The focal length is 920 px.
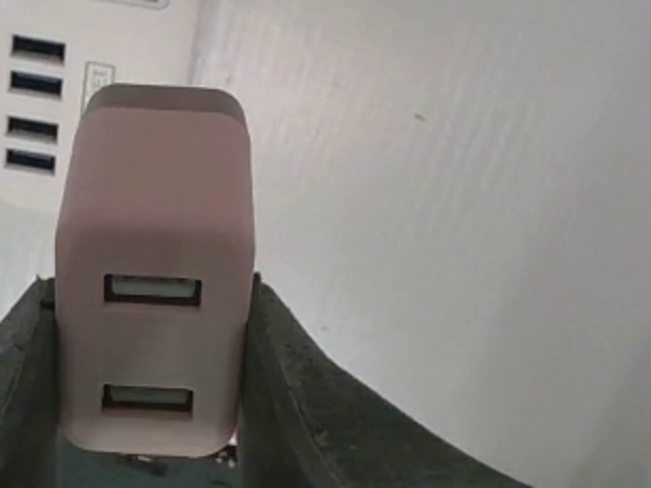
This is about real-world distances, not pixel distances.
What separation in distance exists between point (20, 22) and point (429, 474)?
0.529 feet

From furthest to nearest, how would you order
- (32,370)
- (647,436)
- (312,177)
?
1. (647,436)
2. (312,177)
3. (32,370)

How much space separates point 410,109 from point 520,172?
0.038m

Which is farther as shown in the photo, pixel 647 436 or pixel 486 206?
pixel 647 436

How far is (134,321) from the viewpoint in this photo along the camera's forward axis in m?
0.118

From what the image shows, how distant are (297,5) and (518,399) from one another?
0.155 m

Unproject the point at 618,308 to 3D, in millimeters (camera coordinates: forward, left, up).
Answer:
(296, -86, -19)

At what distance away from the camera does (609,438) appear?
329 mm

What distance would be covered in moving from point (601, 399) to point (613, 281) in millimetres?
48

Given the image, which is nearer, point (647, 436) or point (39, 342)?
point (39, 342)

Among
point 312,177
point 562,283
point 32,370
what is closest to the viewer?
point 32,370

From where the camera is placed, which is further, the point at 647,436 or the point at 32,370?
the point at 647,436

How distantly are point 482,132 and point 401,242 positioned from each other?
0.136 feet

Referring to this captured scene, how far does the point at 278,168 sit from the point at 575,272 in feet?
0.310

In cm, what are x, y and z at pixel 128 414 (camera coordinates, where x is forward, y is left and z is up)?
(12.6, 2.8, -2.4)

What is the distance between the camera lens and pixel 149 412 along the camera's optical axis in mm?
127

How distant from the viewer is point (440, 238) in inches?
10.99

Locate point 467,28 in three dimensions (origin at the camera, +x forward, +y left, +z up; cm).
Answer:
(24.1, -3.5, 5.5)

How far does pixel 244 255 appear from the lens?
0.116 m

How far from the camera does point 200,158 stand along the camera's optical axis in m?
0.125

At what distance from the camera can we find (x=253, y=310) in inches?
4.91

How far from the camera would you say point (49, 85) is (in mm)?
212

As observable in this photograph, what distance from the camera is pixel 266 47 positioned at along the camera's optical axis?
0.240 m
